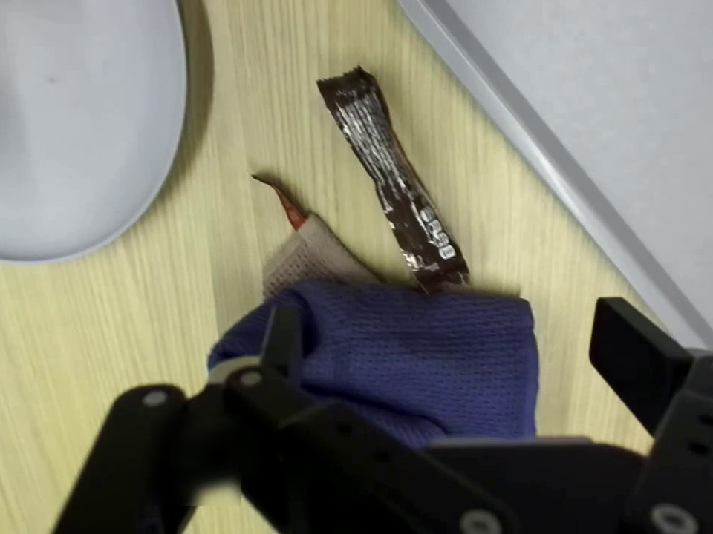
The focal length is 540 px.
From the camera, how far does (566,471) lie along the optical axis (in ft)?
0.301

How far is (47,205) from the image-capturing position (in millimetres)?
353

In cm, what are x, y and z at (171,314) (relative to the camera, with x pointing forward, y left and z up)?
(37.7, 12.9, -3.3)

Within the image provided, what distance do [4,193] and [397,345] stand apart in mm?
275

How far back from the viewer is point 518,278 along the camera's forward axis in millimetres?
335

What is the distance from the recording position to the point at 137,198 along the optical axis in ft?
1.118

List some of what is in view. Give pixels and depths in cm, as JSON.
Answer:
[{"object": "wrapper", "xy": [394, 182], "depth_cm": 29.3}, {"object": "plate", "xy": [81, 163], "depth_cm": 34.1}]

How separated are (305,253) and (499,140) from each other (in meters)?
0.134

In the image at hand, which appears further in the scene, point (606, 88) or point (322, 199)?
point (322, 199)

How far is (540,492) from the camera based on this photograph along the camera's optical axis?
0.087 meters

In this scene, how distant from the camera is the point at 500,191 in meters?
0.319

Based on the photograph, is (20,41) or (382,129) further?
(20,41)

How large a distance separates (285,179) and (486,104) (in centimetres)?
12.5

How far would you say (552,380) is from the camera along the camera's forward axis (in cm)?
35.6

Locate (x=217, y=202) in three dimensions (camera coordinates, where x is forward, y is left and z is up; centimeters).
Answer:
(34.4, 8.8, 4.1)

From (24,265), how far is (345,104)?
24.6 cm

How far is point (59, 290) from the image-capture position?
382 millimetres

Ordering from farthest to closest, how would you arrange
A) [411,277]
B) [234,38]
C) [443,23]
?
[411,277], [234,38], [443,23]
